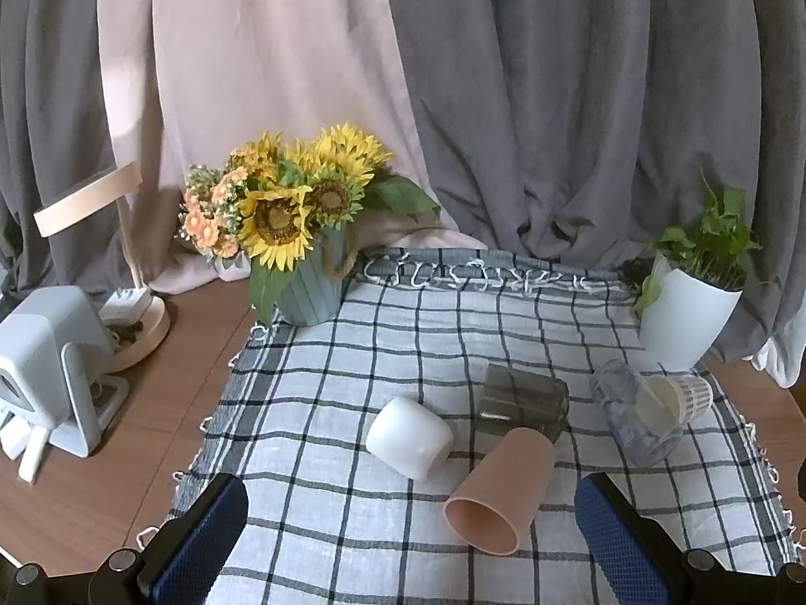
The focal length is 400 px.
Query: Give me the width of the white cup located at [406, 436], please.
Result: 7.5 cm
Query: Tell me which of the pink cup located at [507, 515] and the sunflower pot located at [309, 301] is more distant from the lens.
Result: the sunflower pot
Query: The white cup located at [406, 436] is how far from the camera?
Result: 36.2 cm
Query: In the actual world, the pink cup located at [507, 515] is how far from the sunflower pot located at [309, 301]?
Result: 39.3 cm
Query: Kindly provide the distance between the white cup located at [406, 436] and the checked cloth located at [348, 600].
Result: 15.9 cm
